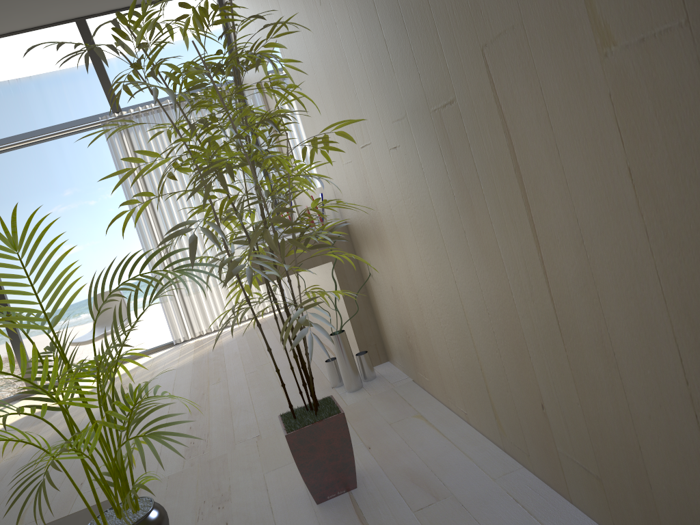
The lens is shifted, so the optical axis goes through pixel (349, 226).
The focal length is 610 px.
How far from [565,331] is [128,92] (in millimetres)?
1550

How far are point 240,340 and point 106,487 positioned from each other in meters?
3.02

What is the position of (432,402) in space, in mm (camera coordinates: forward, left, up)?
(2489, -339, -727)

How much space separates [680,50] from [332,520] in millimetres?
1608

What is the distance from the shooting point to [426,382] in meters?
2.61

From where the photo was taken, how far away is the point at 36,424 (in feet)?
13.5

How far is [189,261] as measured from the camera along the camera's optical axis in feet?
17.5

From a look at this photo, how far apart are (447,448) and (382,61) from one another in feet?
4.31

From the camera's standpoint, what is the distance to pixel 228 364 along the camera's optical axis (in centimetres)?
416

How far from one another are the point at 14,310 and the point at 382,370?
186 cm

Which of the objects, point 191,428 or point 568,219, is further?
point 191,428

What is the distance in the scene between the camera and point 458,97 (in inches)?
59.0

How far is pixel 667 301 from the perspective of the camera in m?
1.00

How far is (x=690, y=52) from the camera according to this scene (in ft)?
2.66

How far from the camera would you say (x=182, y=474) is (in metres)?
2.53

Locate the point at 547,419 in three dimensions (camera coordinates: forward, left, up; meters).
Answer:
(1.58, -0.51, -0.50)

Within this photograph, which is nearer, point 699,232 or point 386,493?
point 699,232

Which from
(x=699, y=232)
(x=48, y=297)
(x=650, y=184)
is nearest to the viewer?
(x=699, y=232)

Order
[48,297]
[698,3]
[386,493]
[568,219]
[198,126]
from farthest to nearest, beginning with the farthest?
[48,297]
[198,126]
[386,493]
[568,219]
[698,3]

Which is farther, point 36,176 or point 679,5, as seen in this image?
point 36,176

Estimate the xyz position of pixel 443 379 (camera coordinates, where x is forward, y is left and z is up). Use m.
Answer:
(2.35, -0.36, -0.59)

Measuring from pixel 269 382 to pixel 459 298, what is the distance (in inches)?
73.3

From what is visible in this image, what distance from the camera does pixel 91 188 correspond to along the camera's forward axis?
14831 mm
